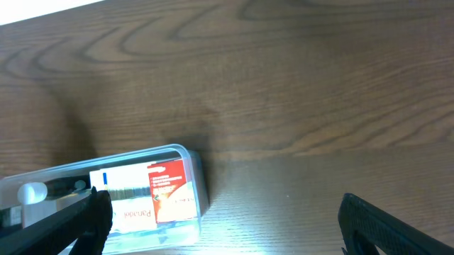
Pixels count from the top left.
How far forward, along the gripper's axis, is the container located at column 171, row 233 from the tips of the jaws, in cm? Digits only.
=> 17.7
Relative to the gripper, how far over to the left or right is the container located at column 171, row 233, in cm? Digits only. Use signs: + is left.
=> 8.3
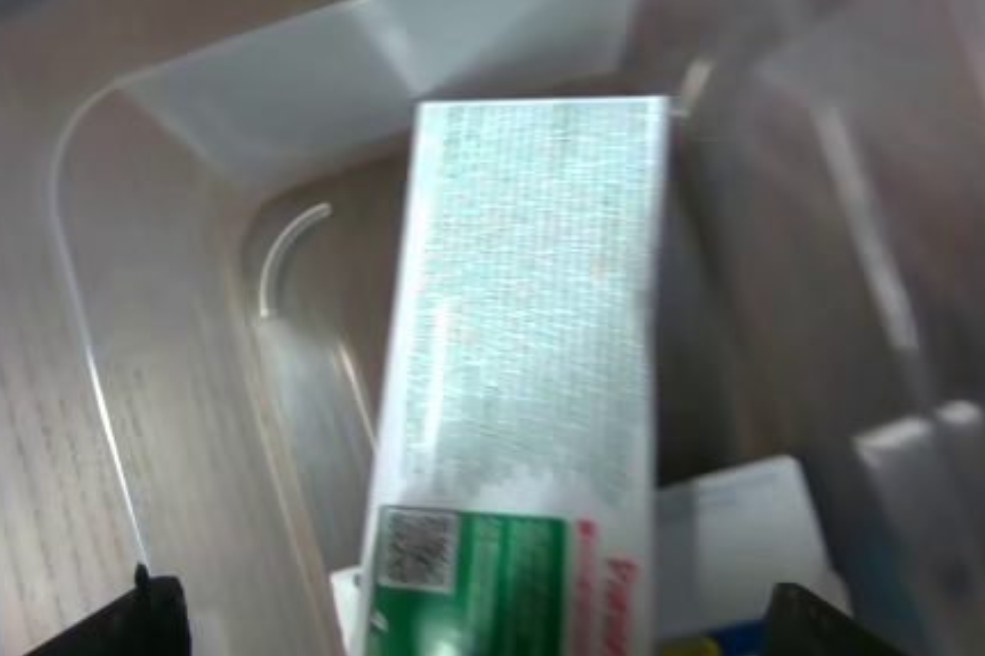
How far forward, along the gripper's axis, is the container located at column 117, row 124 from the tips of the jaws, in cm? Digits only.
=> 12.1
Relative to the gripper, how far over to the left or right is the container located at column 117, row 124, in cm? Digits only. Use signs: + is left.
=> 9.0
